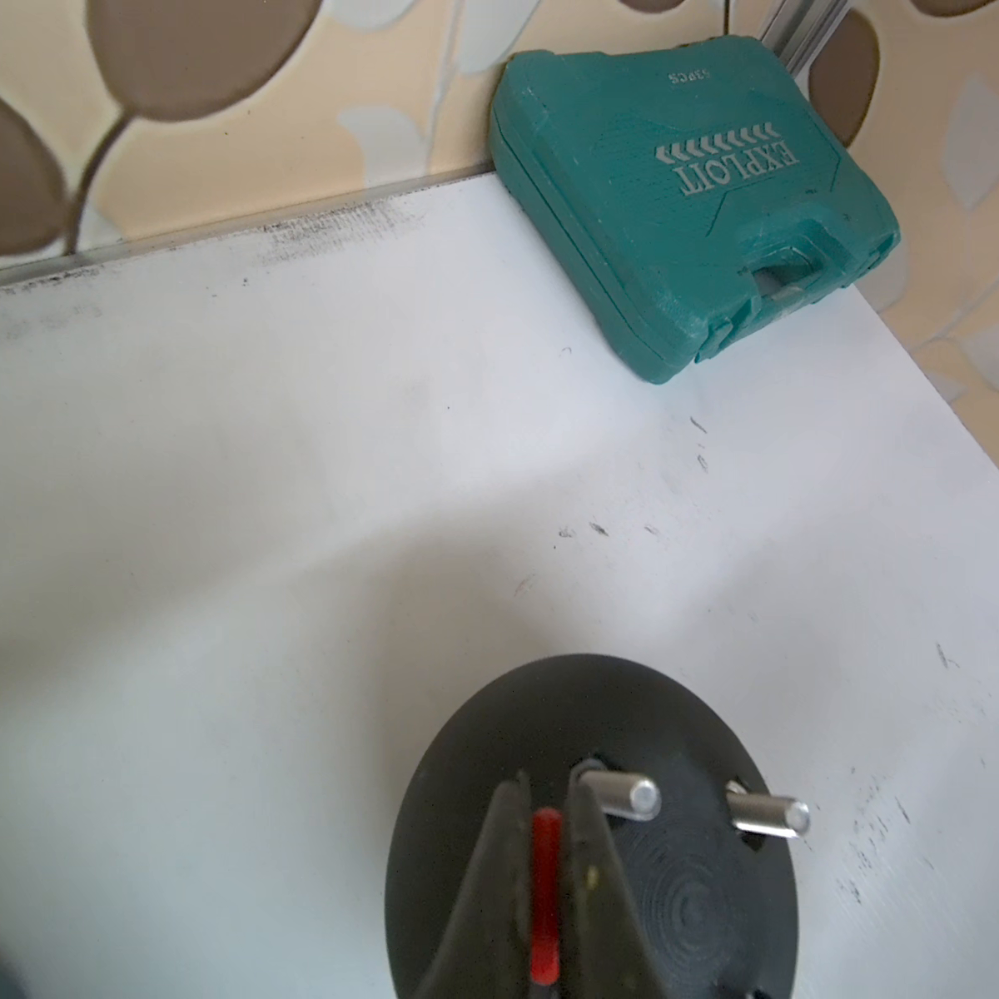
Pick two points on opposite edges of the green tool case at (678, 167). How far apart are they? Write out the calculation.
True size ≈ 18.5 cm
Opposite edges: (603, 54), (777, 315)
Apparent size = √((777 − 603)² + (315 − 54)²) = 314 px
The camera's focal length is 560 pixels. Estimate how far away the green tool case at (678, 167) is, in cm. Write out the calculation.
Depth = focal length × true size ÷ apparent size = 560 × 18.5 ÷ 314 = 33.0 cm
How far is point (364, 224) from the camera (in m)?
0.308
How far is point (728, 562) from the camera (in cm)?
30.7
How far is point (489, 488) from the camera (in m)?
0.274
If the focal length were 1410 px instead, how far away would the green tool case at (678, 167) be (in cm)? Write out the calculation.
Depth = focal length × true size ÷ apparent size = 1410 × 18.5 ÷ 314 = 83.1 cm
